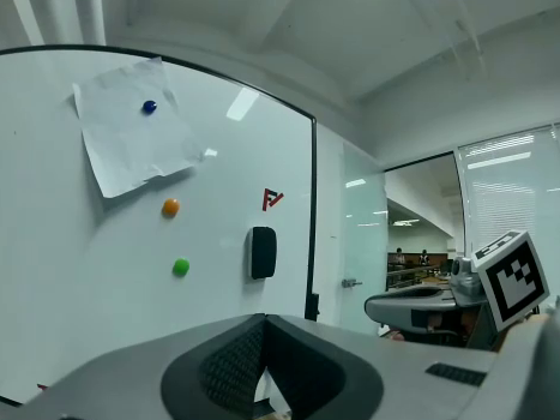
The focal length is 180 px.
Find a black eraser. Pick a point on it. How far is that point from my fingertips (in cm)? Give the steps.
Where the fingertips would meet: at (277, 310), depth ≈ 11.0 cm
Black eraser: at (262, 238), depth ≈ 39.7 cm
Ahead = object depth − fingertip depth = 39.7 − 11.0 = 28.7 cm
Right of the fingertips ≈ -1.5 cm
Down from the fingertips ≈ -2.9 cm
Distance = √(ahead² + right² + down²) = √(28.7² + (-1.5)² + (-2.9)²) = 28.9 cm
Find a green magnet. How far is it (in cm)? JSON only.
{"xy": [182, 264], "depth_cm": 33.4}
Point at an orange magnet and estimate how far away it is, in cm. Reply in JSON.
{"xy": [172, 207], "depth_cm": 32.8}
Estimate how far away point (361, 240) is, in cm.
176.4
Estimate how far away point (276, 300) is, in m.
0.44
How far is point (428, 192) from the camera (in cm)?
272.3
